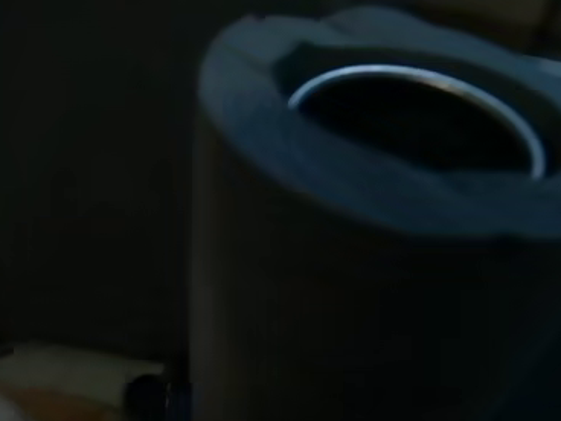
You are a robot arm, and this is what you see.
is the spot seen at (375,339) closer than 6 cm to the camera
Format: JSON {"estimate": true}
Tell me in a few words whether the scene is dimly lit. Yes, it's quite dark
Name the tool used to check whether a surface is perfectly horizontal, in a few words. A spirit level
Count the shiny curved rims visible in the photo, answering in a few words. Just one
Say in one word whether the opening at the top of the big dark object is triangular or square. Round
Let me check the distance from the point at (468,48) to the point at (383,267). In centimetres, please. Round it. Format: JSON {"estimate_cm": 4}
